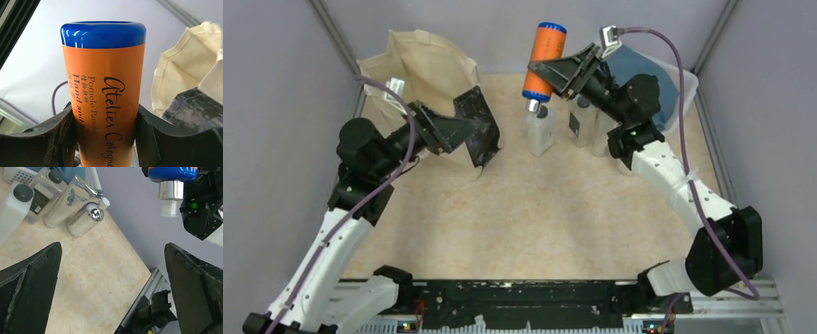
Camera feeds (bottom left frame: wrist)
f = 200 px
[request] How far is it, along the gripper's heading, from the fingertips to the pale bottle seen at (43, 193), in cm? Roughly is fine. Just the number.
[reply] 29
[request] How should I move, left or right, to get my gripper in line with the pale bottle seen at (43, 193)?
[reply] left
